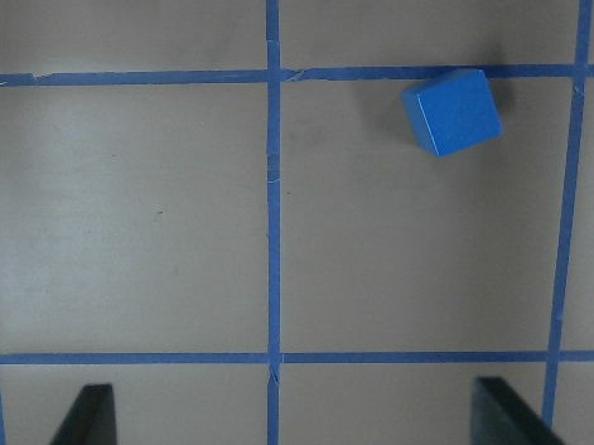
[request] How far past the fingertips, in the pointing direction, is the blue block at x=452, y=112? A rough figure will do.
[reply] About 26 cm.
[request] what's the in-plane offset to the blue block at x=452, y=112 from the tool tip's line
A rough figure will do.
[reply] Right by 13 cm, up by 8 cm.
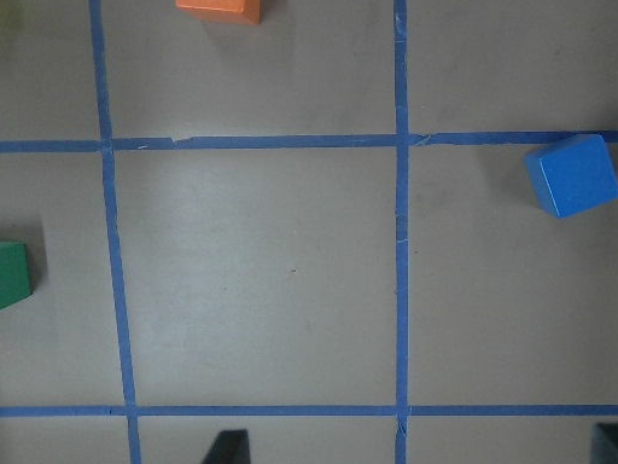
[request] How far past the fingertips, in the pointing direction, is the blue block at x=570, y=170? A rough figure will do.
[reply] About 26 cm.
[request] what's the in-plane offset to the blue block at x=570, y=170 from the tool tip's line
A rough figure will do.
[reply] Right by 13 cm, up by 8 cm.
